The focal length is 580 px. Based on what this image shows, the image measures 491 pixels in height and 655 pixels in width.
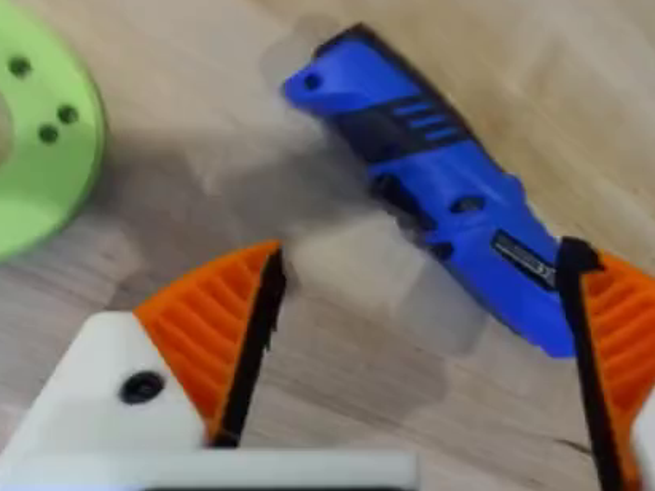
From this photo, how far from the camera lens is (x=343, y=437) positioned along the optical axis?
0.930 ft

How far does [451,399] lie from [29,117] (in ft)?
0.743

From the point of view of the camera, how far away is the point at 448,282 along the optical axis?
0.295 meters

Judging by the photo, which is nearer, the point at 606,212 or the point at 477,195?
the point at 477,195

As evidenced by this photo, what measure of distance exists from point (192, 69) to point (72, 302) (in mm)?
100

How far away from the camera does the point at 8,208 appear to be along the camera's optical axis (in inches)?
8.13

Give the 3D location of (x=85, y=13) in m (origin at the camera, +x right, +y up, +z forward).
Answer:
(-0.087, 0.084, 0.223)

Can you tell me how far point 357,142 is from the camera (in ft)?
0.792

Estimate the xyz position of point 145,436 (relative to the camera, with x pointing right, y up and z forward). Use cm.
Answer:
(-4.2, -4.4, 14.4)

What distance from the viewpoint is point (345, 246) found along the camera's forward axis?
0.892 feet

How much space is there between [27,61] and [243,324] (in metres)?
0.112

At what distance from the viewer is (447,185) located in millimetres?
243

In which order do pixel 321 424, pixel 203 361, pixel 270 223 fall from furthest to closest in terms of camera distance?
pixel 321 424, pixel 270 223, pixel 203 361

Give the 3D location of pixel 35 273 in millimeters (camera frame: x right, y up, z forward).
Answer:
(-106, -10, 231)

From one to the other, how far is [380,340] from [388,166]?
0.090 metres

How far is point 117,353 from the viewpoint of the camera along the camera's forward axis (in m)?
0.172

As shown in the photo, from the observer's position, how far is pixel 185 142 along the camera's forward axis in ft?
0.793

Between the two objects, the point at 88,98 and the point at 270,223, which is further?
the point at 270,223

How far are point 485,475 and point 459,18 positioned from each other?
0.799 feet

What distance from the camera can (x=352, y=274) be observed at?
0.275m

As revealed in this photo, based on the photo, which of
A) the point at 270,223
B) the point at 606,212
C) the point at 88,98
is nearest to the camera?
the point at 88,98

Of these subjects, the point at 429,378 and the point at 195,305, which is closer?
the point at 195,305

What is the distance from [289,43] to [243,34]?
19 millimetres
